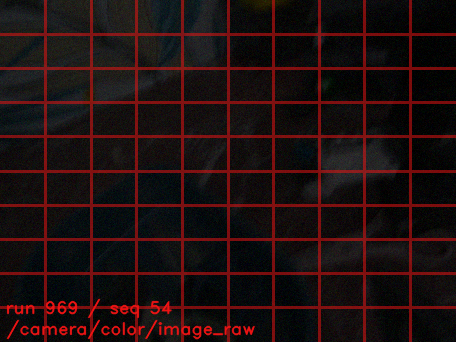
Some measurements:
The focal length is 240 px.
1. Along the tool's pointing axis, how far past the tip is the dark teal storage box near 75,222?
120 millimeters
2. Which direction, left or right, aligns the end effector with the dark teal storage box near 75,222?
left
